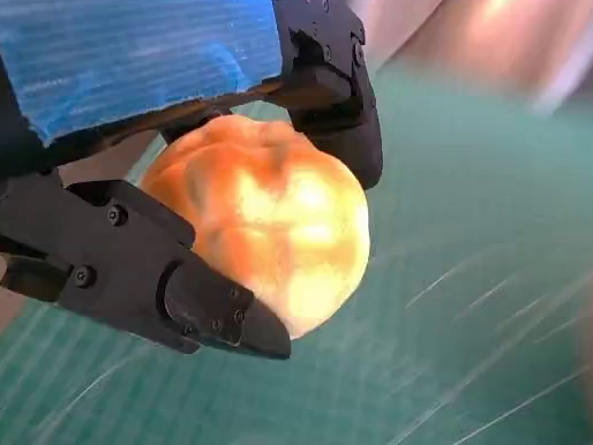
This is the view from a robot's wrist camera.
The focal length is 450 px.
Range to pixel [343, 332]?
204mm
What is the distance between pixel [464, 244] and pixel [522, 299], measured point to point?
39mm
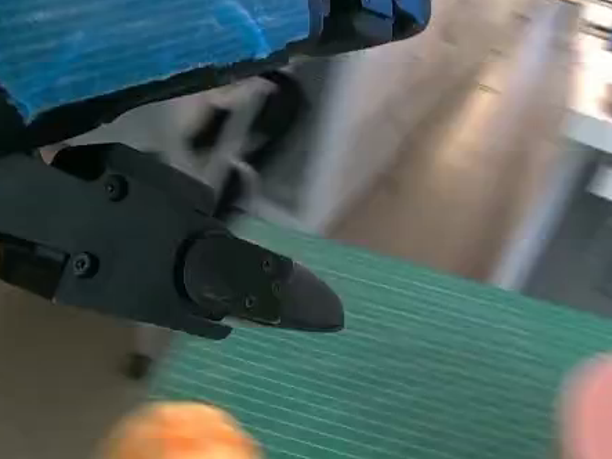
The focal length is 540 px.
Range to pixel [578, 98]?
907mm
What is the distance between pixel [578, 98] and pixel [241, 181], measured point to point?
637mm
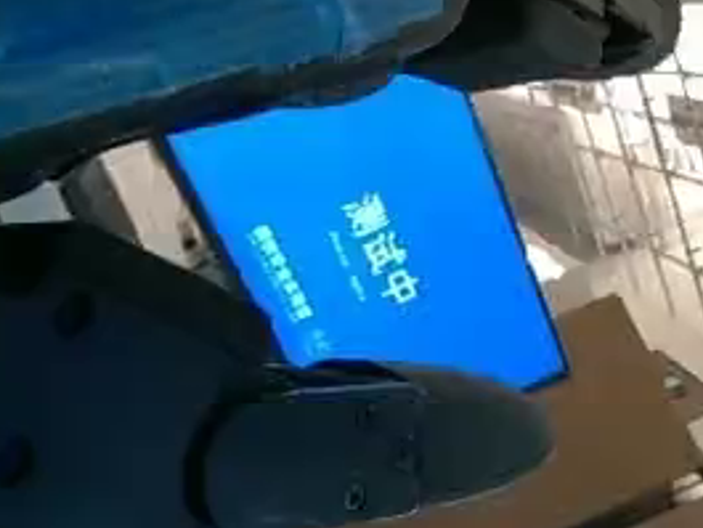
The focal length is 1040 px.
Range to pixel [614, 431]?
3993mm
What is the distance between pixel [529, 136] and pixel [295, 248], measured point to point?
4914mm
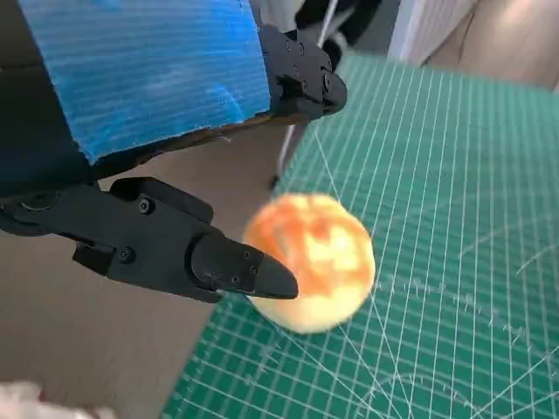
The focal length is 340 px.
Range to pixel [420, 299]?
203mm
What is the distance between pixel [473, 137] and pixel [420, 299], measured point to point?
166mm
